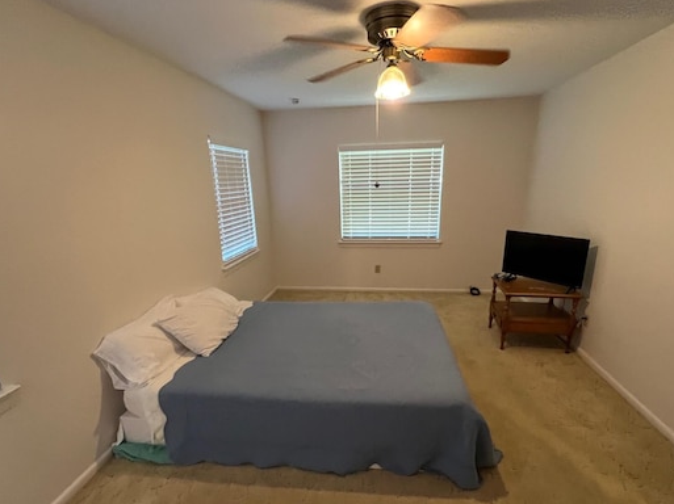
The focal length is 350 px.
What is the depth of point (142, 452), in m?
2.09
